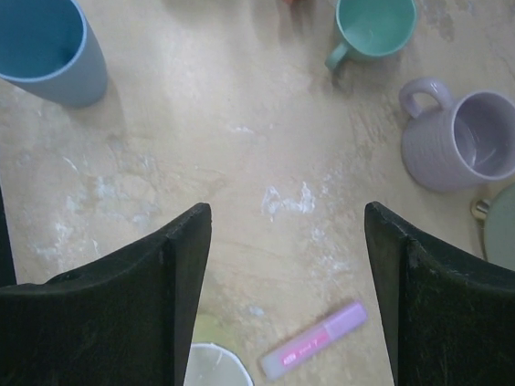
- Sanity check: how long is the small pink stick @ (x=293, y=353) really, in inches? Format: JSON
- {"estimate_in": 4.6}
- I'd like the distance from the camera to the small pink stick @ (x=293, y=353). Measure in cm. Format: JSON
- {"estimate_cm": 35.4}
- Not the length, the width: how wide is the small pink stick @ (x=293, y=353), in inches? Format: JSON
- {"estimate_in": 0.9}
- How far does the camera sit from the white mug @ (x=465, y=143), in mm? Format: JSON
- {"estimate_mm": 412}
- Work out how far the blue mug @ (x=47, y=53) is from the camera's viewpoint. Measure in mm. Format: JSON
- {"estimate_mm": 321}
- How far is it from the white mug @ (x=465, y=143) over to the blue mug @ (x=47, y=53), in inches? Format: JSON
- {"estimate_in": 17.2}
